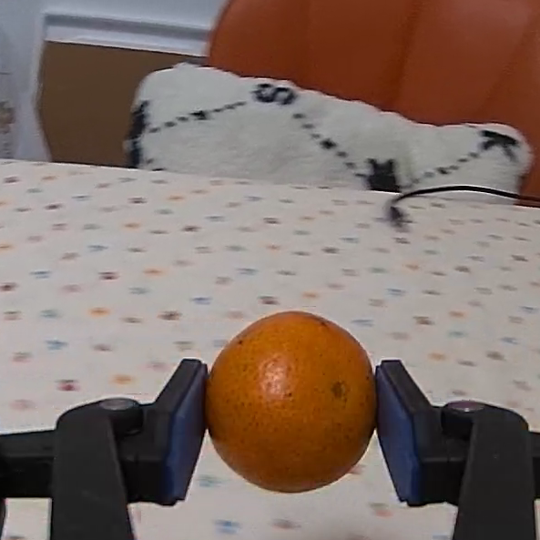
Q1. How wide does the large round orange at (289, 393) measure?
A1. It's about 0.035 meters across.

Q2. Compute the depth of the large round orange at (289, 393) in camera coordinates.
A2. Its depth is about 0.131 meters.

